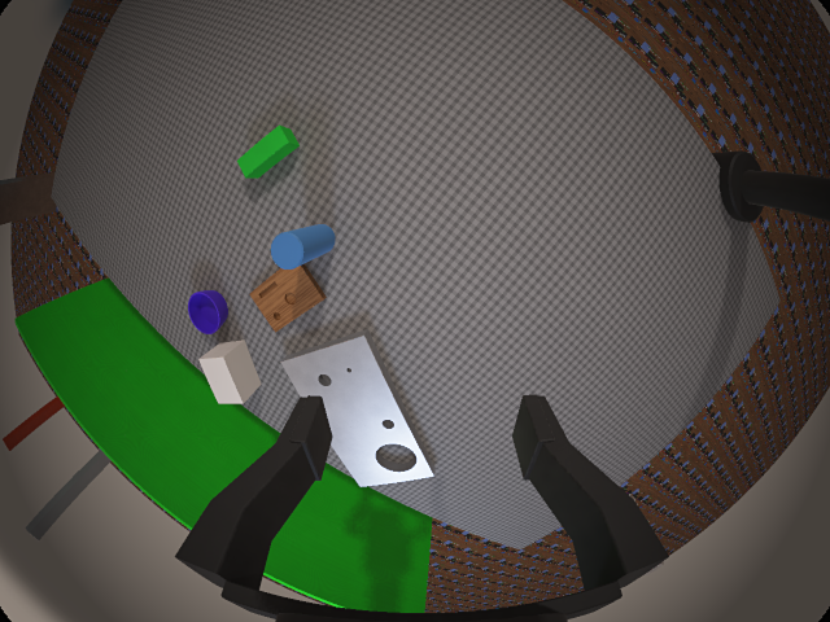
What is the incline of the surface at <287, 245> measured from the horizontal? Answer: 0 degrees
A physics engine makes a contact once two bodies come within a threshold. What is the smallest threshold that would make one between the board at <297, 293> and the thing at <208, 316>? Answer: 4.3 cm
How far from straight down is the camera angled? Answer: 20 degrees
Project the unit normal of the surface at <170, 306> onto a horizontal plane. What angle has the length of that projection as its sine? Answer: 0 degrees
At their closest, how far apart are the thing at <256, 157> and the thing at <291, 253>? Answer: 8.0 cm
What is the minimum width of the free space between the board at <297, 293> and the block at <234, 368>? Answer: 5.5 cm
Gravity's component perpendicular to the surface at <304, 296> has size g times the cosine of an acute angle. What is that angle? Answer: 0 degrees
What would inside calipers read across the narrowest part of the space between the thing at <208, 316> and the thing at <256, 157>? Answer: 14.4 cm
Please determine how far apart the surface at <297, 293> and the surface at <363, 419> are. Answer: 16.3 cm
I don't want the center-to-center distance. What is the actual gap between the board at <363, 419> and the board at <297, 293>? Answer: 3.3 cm
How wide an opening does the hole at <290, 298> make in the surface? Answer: 1.4 cm
